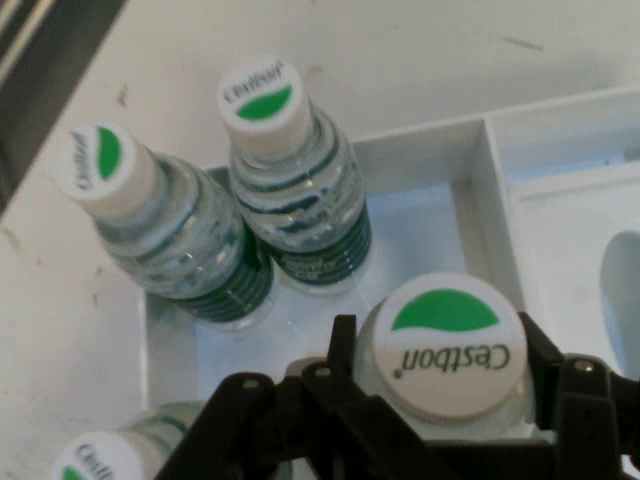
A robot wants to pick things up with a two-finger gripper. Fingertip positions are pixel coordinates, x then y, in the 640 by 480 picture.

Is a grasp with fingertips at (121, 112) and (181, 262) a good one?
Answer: Yes

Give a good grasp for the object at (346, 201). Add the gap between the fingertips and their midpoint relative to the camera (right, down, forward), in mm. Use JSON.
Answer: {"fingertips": [[43, 203], [224, 169]], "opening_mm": 76, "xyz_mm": [-76, -21, 244]}

